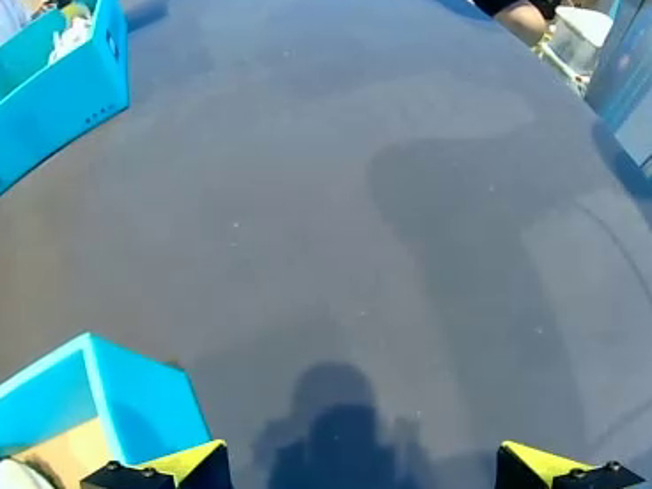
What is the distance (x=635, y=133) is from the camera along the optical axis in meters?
0.619

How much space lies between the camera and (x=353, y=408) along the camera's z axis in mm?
289

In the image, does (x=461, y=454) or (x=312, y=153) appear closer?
(x=461, y=454)

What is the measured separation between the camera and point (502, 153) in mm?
409

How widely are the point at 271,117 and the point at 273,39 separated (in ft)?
0.644

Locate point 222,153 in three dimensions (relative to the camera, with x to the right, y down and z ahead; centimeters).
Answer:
(-12.2, -11.0, 42.3)

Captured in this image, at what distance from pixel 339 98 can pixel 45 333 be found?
454mm

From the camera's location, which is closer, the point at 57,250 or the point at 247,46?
the point at 57,250

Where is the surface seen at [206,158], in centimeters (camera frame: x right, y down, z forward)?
(-14.1, -10.4, 42.1)

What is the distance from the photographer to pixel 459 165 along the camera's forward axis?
400 mm

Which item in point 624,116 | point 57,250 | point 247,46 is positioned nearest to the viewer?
point 57,250

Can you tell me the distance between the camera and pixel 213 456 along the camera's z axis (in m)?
0.094

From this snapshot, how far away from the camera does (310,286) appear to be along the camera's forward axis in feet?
1.119

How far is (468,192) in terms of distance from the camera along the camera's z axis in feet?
1.255

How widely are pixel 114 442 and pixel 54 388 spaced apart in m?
0.095

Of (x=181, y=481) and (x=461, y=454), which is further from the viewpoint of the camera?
(x=461, y=454)

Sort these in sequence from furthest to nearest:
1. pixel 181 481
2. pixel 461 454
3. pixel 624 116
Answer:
1. pixel 624 116
2. pixel 461 454
3. pixel 181 481

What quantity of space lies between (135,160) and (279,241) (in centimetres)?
24.0

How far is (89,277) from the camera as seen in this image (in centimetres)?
36.2

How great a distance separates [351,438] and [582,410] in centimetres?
22.5

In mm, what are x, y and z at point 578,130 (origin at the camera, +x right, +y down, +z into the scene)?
(350, -181, 432)

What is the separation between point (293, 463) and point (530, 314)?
0.849 feet

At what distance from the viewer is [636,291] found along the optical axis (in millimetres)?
320
